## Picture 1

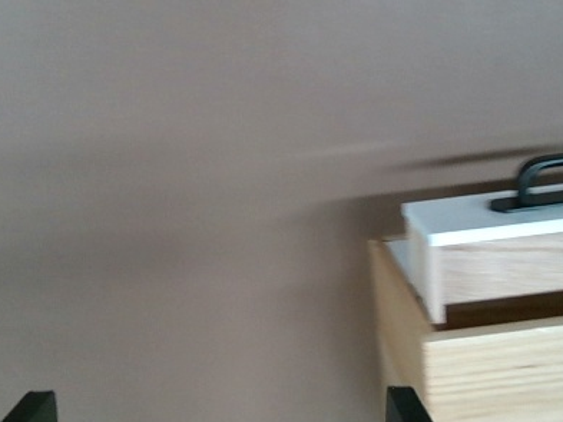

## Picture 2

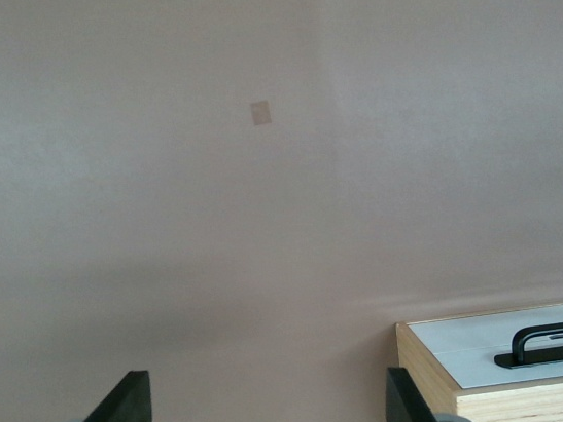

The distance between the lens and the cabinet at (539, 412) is 34.8 cm.
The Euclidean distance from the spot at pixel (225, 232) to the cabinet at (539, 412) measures 40.7 cm.
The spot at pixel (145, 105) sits 54.4 cm from the camera.
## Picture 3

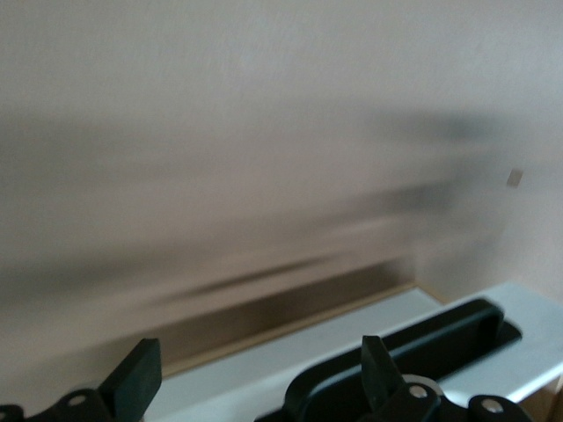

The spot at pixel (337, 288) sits 39.0 cm from the camera.
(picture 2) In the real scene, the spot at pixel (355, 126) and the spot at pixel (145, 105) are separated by 28.3 cm, point to point.
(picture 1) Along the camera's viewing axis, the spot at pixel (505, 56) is 52.8 cm out.
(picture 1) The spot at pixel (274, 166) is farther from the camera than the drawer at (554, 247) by 14.6 cm.
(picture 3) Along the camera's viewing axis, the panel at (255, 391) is 29.4 cm out.
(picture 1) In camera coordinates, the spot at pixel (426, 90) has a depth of 53.5 cm.
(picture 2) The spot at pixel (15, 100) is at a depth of 54.5 cm.
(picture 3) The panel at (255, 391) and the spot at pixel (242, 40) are 28.8 cm apart.
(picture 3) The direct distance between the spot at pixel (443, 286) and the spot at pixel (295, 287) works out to 24.9 cm.
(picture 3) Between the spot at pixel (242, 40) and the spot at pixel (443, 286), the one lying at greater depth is the spot at pixel (443, 286).
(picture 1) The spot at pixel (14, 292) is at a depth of 58.6 cm.
